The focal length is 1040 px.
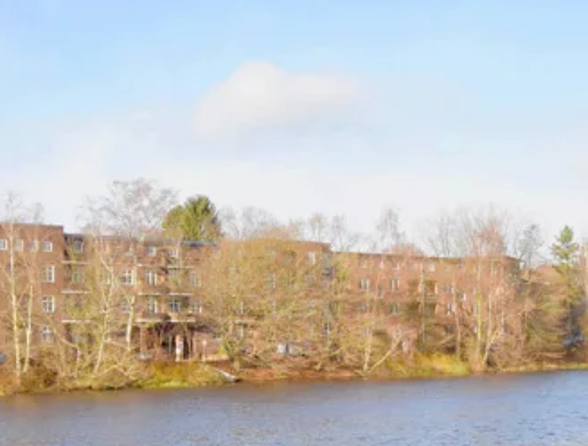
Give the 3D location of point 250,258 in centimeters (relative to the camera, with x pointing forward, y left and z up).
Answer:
(4660, 195, -160)

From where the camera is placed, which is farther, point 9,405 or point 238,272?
point 238,272

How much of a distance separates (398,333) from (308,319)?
429 centimetres

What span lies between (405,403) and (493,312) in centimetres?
611

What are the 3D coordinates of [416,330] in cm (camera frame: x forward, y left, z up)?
(4881, -568, -503)

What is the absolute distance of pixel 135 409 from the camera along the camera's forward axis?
116 feet

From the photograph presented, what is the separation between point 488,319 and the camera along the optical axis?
137 feet

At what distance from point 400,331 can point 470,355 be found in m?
3.52

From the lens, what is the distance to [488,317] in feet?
137

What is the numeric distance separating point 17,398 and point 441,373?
20.2 m

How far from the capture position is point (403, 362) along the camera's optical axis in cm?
5029

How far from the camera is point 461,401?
36.3 m

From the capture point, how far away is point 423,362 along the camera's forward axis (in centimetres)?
4994

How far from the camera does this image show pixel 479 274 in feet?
116

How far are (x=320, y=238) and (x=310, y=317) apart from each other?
3804 millimetres

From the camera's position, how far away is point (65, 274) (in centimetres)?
4630

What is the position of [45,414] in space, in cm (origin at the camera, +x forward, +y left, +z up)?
(3371, 820, -633)

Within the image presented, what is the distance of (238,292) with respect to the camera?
153 feet

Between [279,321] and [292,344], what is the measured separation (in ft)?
8.47
